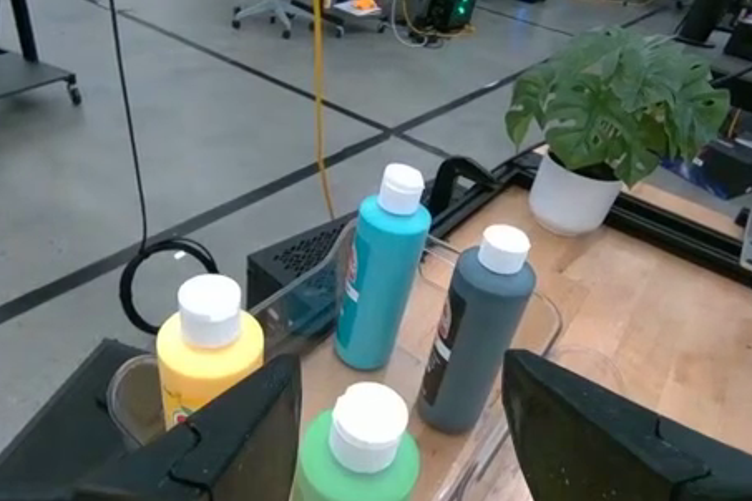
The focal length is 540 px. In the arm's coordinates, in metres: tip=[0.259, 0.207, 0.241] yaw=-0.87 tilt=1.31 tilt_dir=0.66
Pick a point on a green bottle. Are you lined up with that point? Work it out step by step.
Green bottle: pixel (361, 460)
Where the gripper would land if lowered vertically: below the image
Gap right in the image: about 0.006 m
Gap up in the image: about 0.043 m
Image right, in the arm's axes = (cos(yaw), sin(yaw)) = (cos(-0.87), sin(-0.87)) = (0.645, -0.764)
Image up, in the arm's axes = (-sin(yaw), cos(yaw)) = (0.764, 0.645)
Move = gap right * image right + gap up * image up = 0.006 * (0.645, -0.764) + 0.043 * (0.764, 0.645) = (0.037, 0.023) m
Goal = tip + move = (0.259, 0.207) + (0.037, 0.023) = (0.296, 0.230) m
Length of the move = sqrt(0.037^2 + 0.023^2) = 0.044 m
Lined up (within 0.02 m)? 0.044 >= 0.02, so no
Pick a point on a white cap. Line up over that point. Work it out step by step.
White cap: pixel (371, 415)
Where the gripper would land if lowered vertically: below the image
Gap right in the image: about 0.008 m
Gap up in the image: about 0.051 m
Image right, in the arm's axes = (cos(yaw), sin(yaw)) = (cos(-0.87), sin(-0.87)) = (0.645, -0.764)
Image up, in the arm's axes = (-sin(yaw), cos(yaw)) = (0.764, 0.645)
Move = gap right * image right + gap up * image up = 0.008 * (0.645, -0.764) + 0.051 * (0.764, 0.645) = (0.044, 0.027) m
Goal = tip + move = (0.259, 0.207) + (0.044, 0.027) = (0.303, 0.234) m
Length of the move = sqrt(0.044^2 + 0.027^2) = 0.052 m
Lined up before the move (within 0.02 m)? 0.052 >= 0.02, so no
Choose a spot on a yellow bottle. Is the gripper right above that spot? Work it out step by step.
Yellow bottle: pixel (208, 340)
Where the gripper would land if lowered vertically: below the image
Gap right in the image: about -0.060 m
Gap up in the image: about 0.096 m
Image right, in the arm's axes = (cos(yaw), sin(yaw)) = (cos(-0.87), sin(-0.87)) = (0.645, -0.764)
Image up, in the arm's axes = (-sin(yaw), cos(yaw)) = (0.764, 0.645)
Move = gap right * image right + gap up * image up = -0.060 * (0.645, -0.764) + 0.096 * (0.764, 0.645) = (0.035, 0.108) m
Goal = tip + move = (0.259, 0.207) + (0.035, 0.108) = (0.294, 0.315) m
Length of the move = sqrt(0.035^2 + 0.108^2) = 0.114 m
Lined up (within 0.02 m)? 0.114 >= 0.02, so no
